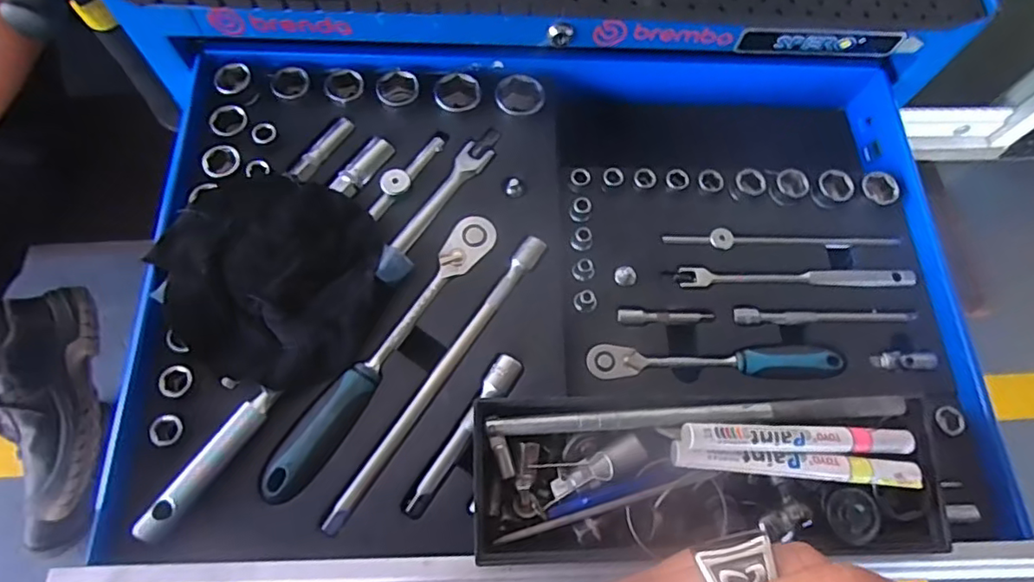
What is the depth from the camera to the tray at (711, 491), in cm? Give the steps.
Edge pixels: (475, 485), (938, 474)
True span parallel to the image plane ~ 27.5 cm
Apparent span = sqrt((938 - 475)**2 + (485 - 474)**2) = 463 px
Focal length ~ 570 px
Depth = focal length * true span / apparent span = 570 * 27.5 / 463 = 33.9 cm
